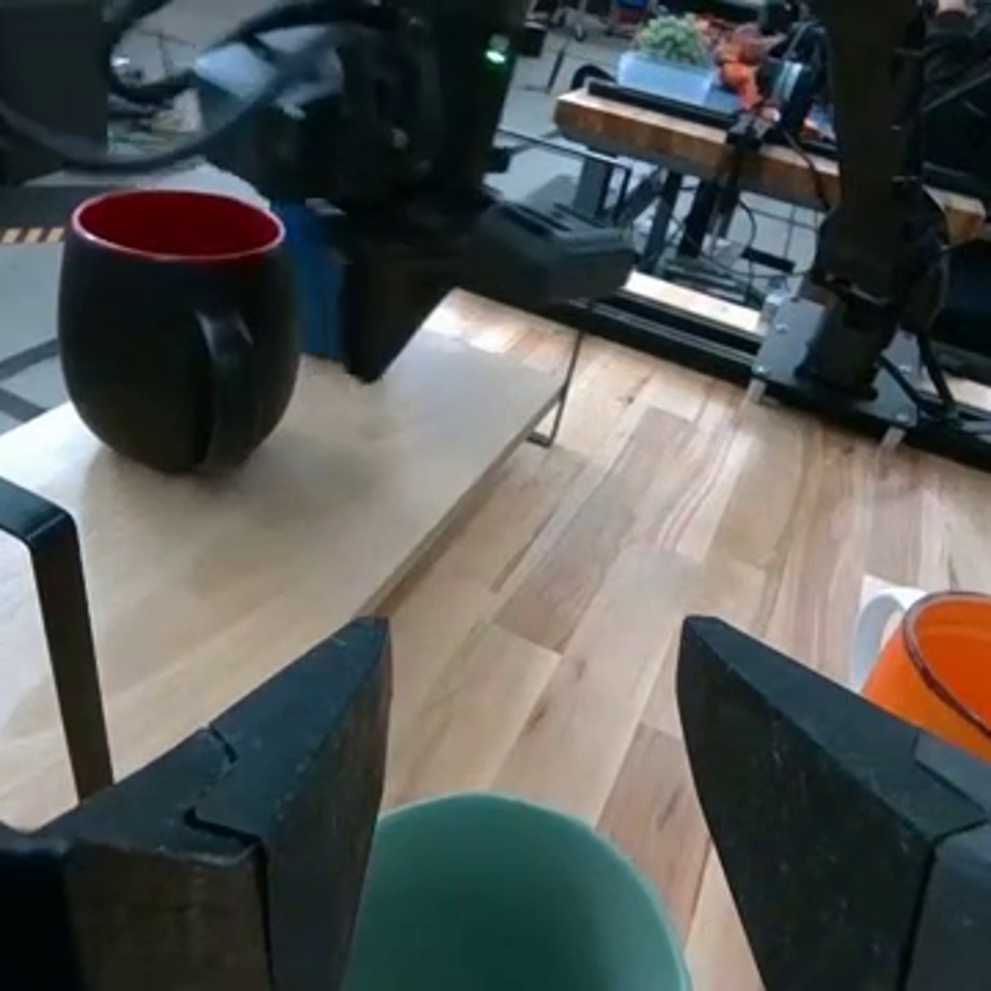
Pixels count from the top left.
(1) Which way, left or right in the camera view, would the teal green ceramic mug at (510, 907) need to slide to close the horizontal gap with the orange mug at (984, 670)?
Solution: right
(2) Of the teal green ceramic mug at (510, 907) or the orange mug at (984, 670), which one would someone be wrong to call the one on the right in this photo?
Solution: the teal green ceramic mug
(3) If the camera focused exactly on the teal green ceramic mug at (510, 907), would the dark mug at (174, 293) be blurred because it lies in front of the focus or behind the focus?
Solution: behind the focus
(4) Suppose the image is mirrored top-to-bottom; is the orange mug at (984, 670) then positioned higher in it than the dark mug at (174, 293)?
Solution: yes
(5) Is the gripper's left side, from the camera's view, the side facing the dark mug at (174, 293)?
Solution: yes
